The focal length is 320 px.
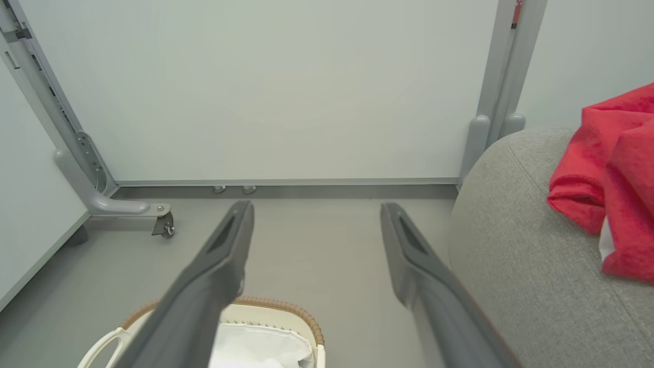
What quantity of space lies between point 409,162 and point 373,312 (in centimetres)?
35.1

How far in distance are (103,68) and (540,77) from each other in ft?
3.014

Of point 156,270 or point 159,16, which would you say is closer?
point 159,16

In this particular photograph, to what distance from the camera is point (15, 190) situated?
0.570 m

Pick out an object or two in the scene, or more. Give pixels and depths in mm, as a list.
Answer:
- clothing [643,179]: 221 mm

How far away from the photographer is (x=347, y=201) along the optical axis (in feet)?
2.778

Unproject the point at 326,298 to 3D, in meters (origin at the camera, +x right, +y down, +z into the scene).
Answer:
(-0.001, 0.223, 0.615)

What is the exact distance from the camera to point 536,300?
288mm

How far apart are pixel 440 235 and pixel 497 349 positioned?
2.305 feet

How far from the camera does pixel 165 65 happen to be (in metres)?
0.661

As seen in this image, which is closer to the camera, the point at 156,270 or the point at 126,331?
the point at 126,331

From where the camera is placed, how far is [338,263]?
68.2 centimetres

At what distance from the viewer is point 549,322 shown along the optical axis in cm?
26.9

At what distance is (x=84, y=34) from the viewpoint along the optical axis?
62.7 centimetres

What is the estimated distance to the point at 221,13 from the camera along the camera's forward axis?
59.7 centimetres

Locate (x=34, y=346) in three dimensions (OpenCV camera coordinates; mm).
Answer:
(-571, 319, 558)

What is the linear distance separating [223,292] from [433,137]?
0.702 meters

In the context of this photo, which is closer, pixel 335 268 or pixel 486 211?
pixel 486 211
